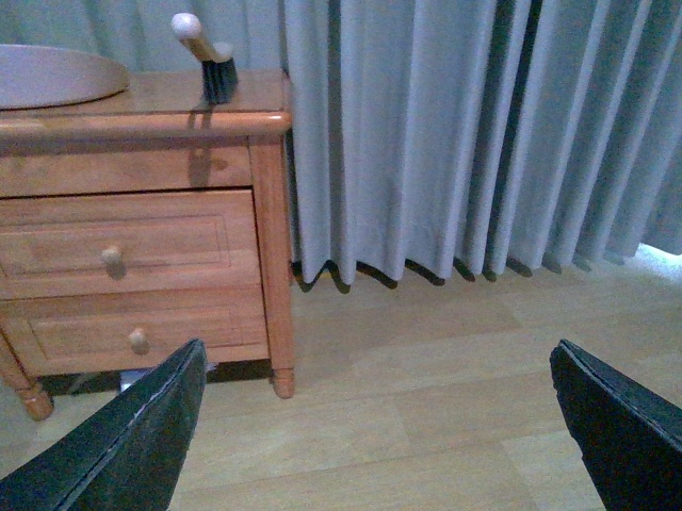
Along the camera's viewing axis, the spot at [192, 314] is 63cm out.
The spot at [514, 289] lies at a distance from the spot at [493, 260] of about 18cm.
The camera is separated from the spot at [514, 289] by 110cm.
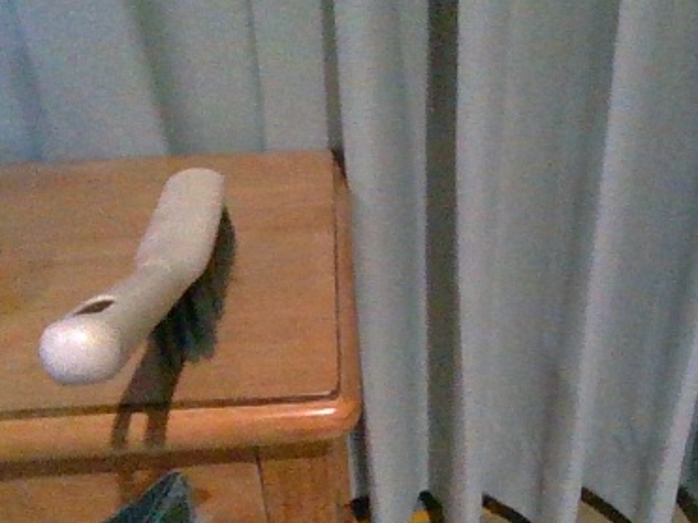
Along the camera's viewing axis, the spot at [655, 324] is 82cm out.
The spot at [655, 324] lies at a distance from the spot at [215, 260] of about 53cm.
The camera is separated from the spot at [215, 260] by 53cm.
